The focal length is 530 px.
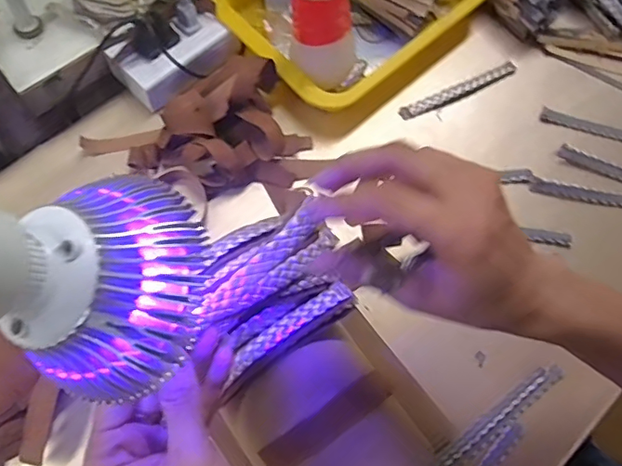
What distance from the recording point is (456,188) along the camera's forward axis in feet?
0.83

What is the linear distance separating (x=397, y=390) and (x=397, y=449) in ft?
0.31

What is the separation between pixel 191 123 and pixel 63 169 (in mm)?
133

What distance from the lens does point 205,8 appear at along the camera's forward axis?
1.758 feet

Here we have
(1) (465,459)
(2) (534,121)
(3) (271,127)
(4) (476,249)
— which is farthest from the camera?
(2) (534,121)

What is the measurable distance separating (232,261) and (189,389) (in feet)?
0.39

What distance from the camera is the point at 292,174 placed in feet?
1.67

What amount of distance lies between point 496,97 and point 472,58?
55 millimetres

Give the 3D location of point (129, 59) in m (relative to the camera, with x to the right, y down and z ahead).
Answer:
(-0.178, -0.170, 0.511)

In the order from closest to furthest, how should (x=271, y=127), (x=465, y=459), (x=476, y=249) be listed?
1. (x=476, y=249)
2. (x=465, y=459)
3. (x=271, y=127)

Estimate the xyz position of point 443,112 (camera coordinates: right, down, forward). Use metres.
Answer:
(0.135, -0.123, 0.551)

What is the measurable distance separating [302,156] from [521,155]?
0.22 m

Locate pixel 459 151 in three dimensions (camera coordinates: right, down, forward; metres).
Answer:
(0.148, -0.081, 0.539)

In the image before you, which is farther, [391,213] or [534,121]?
[534,121]

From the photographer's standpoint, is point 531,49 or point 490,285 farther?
point 531,49

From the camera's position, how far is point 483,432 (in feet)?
1.43

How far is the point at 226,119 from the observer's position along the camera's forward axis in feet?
1.65

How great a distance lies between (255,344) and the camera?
0.34 meters

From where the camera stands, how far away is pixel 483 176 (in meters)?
0.26

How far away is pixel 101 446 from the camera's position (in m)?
0.25

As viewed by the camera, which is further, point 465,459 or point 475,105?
point 475,105

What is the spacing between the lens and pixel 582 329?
0.974 ft

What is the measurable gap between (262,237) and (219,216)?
13.5 cm
